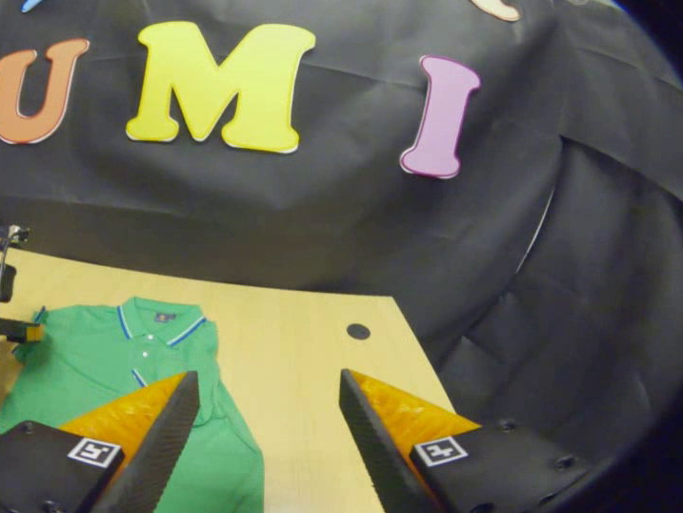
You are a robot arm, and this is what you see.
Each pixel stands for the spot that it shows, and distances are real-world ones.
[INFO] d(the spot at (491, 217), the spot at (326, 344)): 55.4 centimeters.
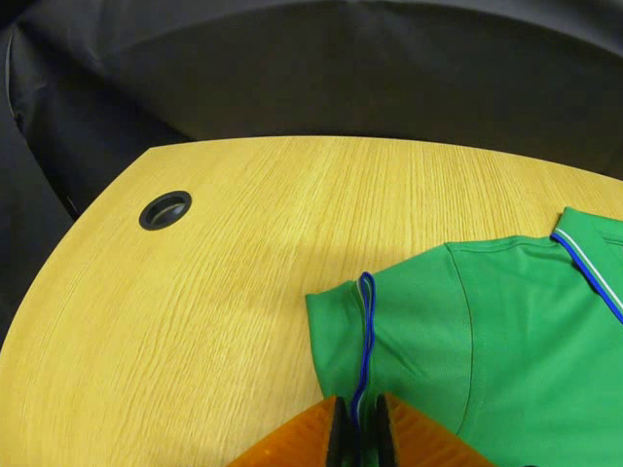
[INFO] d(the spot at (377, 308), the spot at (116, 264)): 20.3 centimeters.
